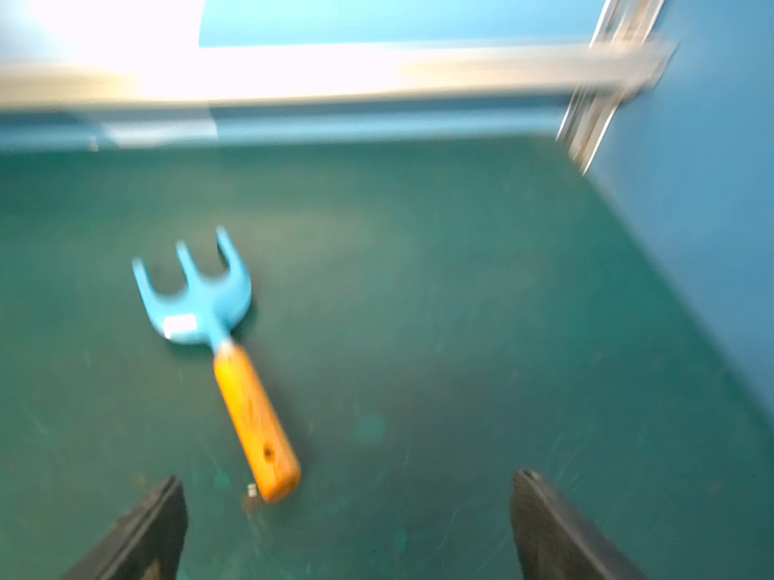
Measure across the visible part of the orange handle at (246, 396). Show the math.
Physical size ≈ 9.5 cm
Endpoints: (225, 343), (286, 495)
Size in the image = √((286 - 225)² + (495 - 343)²) = 164 px
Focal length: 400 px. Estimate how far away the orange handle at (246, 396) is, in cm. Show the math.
Distance from the camera = focal length × physical size / size in the image = 400 × 9.5 / 164 = 23.2 cm
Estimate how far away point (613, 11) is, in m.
0.365
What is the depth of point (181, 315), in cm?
27.9
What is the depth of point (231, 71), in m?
0.388
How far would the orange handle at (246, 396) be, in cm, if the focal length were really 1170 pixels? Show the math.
Distance from the camera = focal length × physical size / size in the image = 1170 × 9.5 / 164 = 67.8 cm
